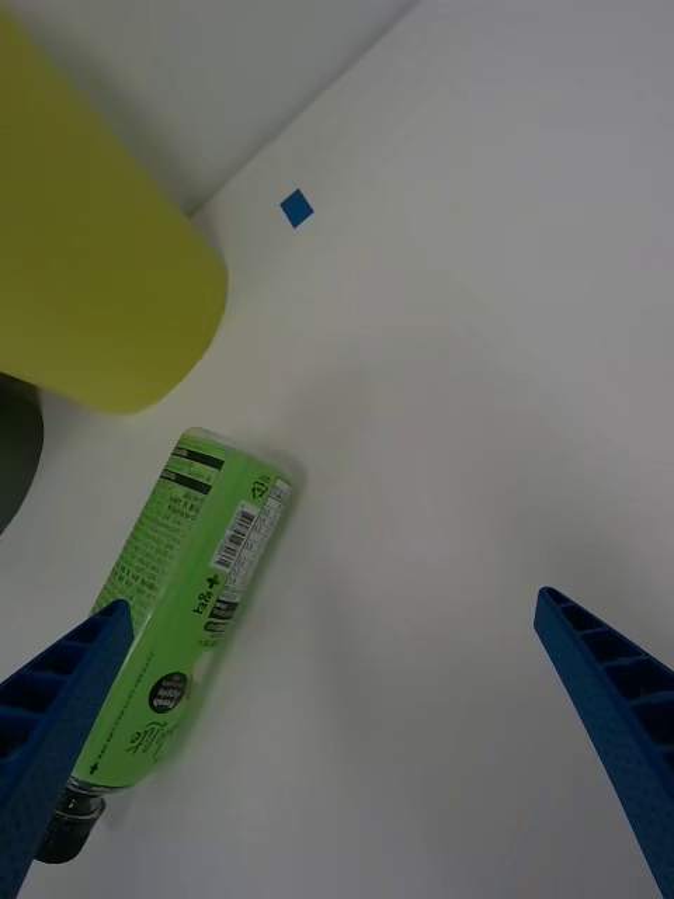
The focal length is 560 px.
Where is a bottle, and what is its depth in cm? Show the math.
Pixel: (195, 590)
Endpoints: (45, 862), (243, 450)
Span in the image = sqrt((243 - 45)**2 + (862 - 450)**2) = 457 px
Real span ~ 20.7 cm
Depth = focal length * real span / span in the image = 560 * 20.7 / 457 = 25.4 cm
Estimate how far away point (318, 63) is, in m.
0.444
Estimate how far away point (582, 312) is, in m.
0.258
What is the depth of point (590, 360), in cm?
24.7
